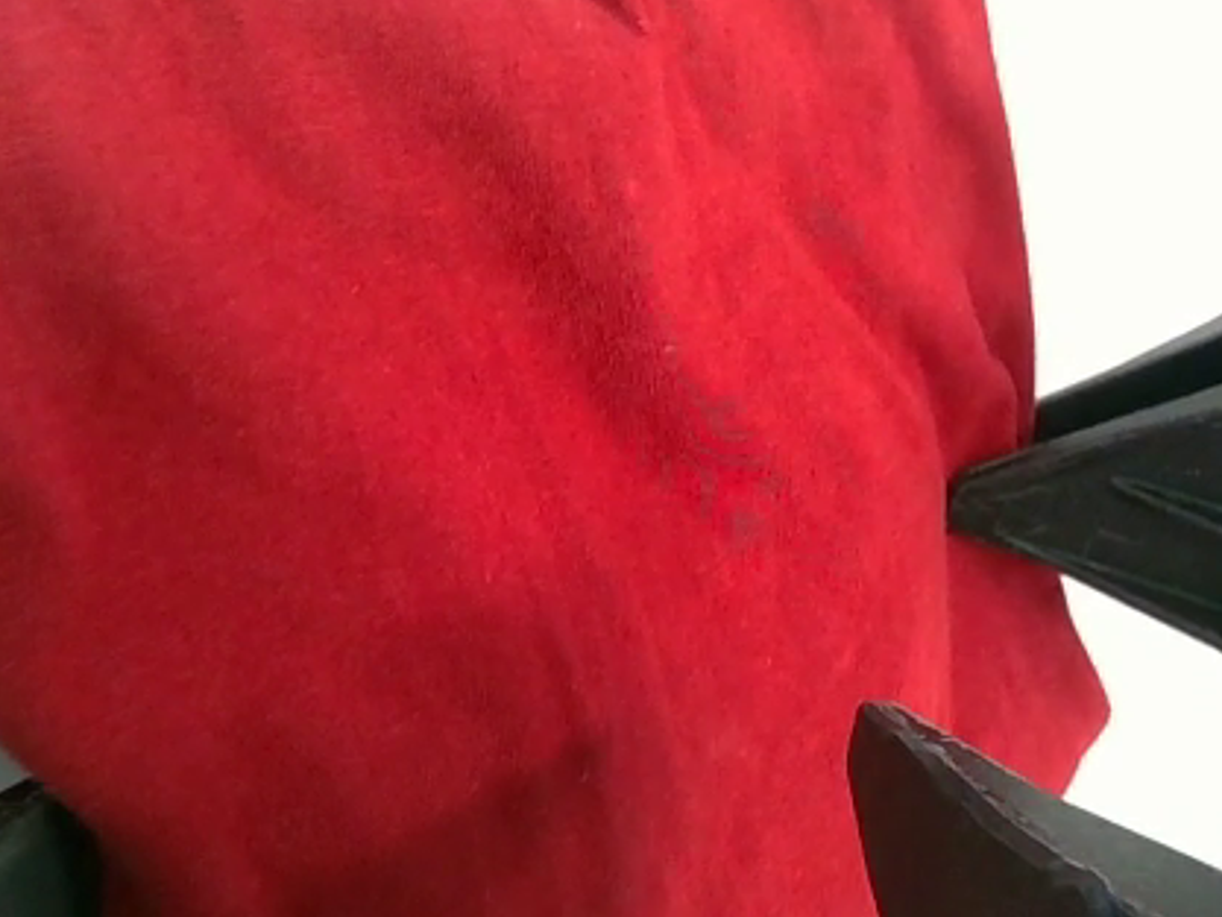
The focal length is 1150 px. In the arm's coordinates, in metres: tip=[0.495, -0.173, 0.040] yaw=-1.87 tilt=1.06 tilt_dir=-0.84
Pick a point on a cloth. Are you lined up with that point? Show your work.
Cloth: at (388, 394)
Spot straight below the gripper: (515, 722)
Offset right in the image ~ -0.021 m
Offset up in the image ~ 0.041 m
Image right, in the arm's axes = (cos(yaw), sin(yaw)) = (cos(-1.87), sin(-1.87)) = (-0.295, -0.956)
Image up, in the arm's axes = (-sin(yaw), cos(yaw)) = (0.956, -0.295)
Move = offset right * image right + offset up * image up = -0.021 * (-0.295, -0.956) + 0.041 * (0.956, -0.295) = (0.045, 0.008) m
Target = tip + move = (0.495, -0.173) + (0.045, 0.008) = (0.540, -0.165) m
Length of the move = sqrt(0.045**2 + 0.008**2) = 0.046 m
Lined up (within 0.02 m)? 0.046 >= 0.02, so no
